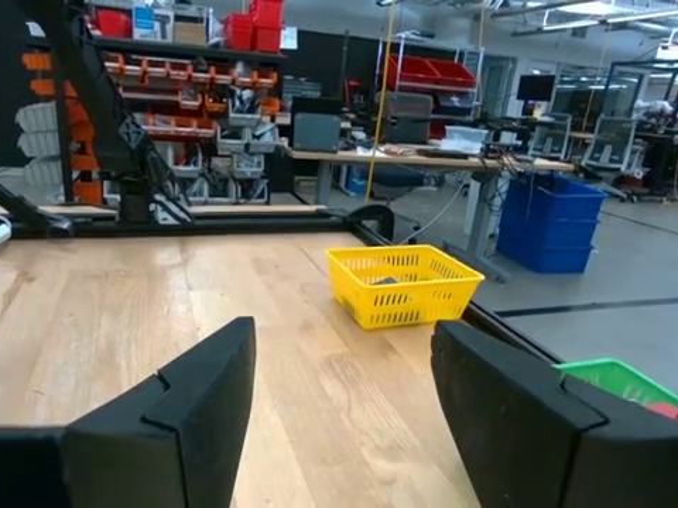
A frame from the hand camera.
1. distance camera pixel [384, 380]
Roughly 409 millimeters.
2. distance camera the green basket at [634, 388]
Roughly 351 millimeters.
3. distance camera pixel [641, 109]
Roughly 5243 millimeters.
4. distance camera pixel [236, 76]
Roughly 2148 millimeters.
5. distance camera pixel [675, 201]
Roughly 5799 millimeters.
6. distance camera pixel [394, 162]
Roughly 2478 millimeters.
